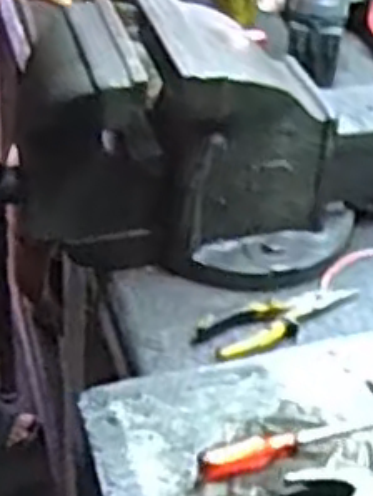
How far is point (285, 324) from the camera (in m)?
1.071
